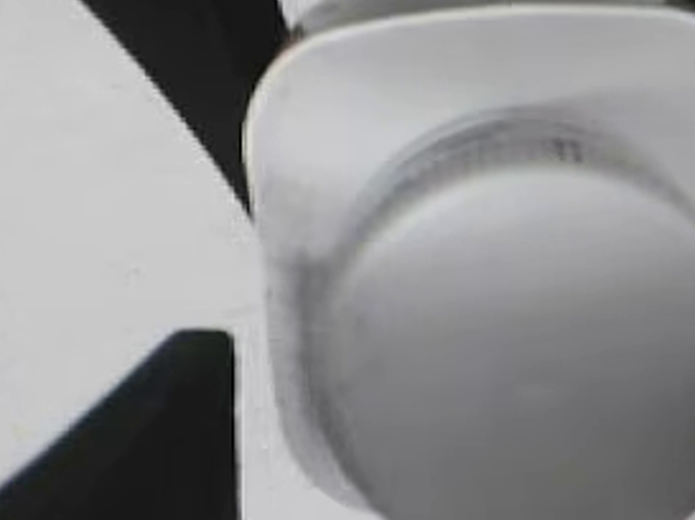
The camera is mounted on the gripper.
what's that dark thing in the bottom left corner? probably a gripper finger
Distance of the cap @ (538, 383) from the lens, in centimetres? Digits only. 9.9
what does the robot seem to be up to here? it seems to be moving in close to a pale object with a round front, maybe to grip it.
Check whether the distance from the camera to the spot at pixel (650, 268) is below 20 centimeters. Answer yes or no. yes
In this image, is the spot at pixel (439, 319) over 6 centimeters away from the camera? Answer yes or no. yes
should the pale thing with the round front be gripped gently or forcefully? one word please gently
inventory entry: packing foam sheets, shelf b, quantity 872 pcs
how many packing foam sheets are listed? 872 pcs
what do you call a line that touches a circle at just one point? it's called a tangent.
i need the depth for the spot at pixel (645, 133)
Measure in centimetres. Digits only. 11.4
